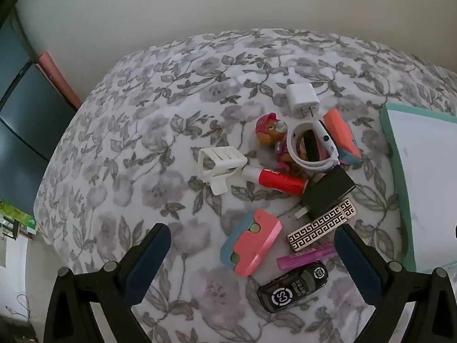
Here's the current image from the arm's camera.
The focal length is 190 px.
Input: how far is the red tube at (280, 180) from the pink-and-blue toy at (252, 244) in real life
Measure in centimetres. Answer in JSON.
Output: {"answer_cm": 7.3}
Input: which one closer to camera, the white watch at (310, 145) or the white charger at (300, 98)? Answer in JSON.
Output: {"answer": "white watch"}
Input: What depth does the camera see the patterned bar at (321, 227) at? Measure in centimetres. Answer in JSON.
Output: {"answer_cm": 18.0}
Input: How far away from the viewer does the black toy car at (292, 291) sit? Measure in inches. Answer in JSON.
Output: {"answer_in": 5.8}
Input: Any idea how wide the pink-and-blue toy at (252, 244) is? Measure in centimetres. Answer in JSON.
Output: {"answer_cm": 4.1}
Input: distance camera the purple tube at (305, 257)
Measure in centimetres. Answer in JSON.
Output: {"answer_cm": 16.3}
